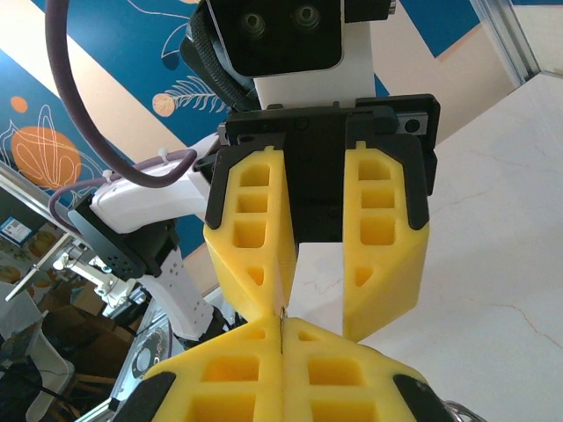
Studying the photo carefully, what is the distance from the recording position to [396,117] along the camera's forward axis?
0.137m

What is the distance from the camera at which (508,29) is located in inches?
25.62

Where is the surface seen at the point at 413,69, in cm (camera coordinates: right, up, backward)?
(27.7, 29.2, -71.0)

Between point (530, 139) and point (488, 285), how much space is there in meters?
0.279

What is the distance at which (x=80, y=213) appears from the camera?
0.375 meters

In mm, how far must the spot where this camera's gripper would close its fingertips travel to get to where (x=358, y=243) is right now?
34

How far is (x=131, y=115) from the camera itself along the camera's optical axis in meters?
0.757

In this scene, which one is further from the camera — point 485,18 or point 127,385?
point 127,385

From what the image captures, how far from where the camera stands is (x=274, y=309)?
100mm

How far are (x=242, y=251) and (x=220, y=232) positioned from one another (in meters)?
0.011

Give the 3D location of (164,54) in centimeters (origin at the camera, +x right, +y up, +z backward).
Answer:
(-23.4, 31.8, -69.4)

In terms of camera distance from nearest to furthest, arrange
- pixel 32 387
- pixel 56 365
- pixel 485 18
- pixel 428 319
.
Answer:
pixel 428 319, pixel 485 18, pixel 32 387, pixel 56 365

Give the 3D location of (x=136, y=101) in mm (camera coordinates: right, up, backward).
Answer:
(-309, 237, -743)

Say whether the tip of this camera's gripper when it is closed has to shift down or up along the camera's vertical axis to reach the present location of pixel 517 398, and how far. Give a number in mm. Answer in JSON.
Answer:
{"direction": "down", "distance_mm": 152}

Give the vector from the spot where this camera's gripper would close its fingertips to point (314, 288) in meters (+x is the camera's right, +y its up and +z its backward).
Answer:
(0.067, -0.120, -0.587)

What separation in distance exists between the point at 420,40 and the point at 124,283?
1430 mm

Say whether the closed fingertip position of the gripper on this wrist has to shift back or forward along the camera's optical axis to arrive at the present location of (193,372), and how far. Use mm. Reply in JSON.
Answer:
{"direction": "back", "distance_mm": 30}

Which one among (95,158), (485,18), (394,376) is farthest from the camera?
(95,158)

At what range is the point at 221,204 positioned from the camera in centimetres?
12.1

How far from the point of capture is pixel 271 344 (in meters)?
0.075

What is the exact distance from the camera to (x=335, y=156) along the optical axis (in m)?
0.148

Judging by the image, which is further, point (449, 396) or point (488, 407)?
point (449, 396)

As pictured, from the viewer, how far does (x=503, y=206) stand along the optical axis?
50.3 centimetres

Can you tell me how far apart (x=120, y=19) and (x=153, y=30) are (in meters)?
0.064

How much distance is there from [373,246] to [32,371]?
122.24 inches

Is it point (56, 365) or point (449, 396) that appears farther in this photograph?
point (56, 365)

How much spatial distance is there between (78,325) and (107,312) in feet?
5.272
